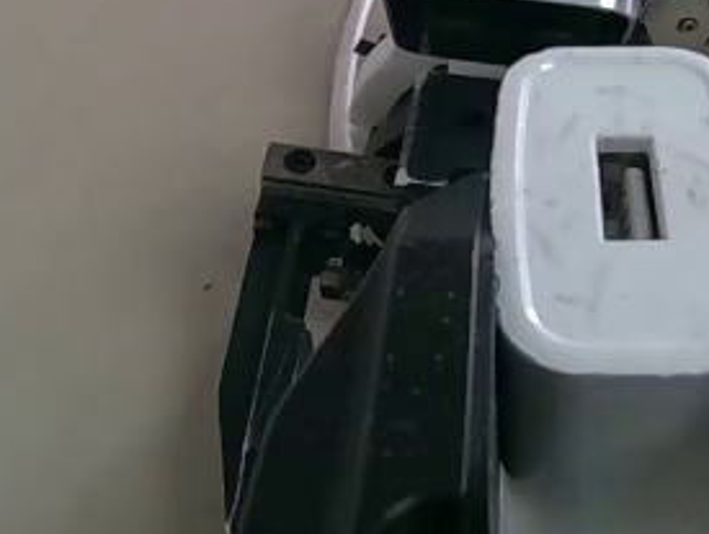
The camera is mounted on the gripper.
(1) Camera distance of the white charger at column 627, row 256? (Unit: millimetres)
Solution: 78 millimetres.
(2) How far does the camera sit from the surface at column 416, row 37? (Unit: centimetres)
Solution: 17.2 centimetres, roughly.
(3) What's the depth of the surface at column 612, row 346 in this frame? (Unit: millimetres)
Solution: Roughly 73 millimetres from the viewpoint.
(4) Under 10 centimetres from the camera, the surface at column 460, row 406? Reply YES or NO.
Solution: YES
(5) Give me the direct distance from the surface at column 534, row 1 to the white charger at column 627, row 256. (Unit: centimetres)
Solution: That's roughly 8.7 centimetres.
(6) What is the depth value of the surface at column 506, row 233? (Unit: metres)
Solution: The surface at column 506, row 233 sits about 0.081 metres away.
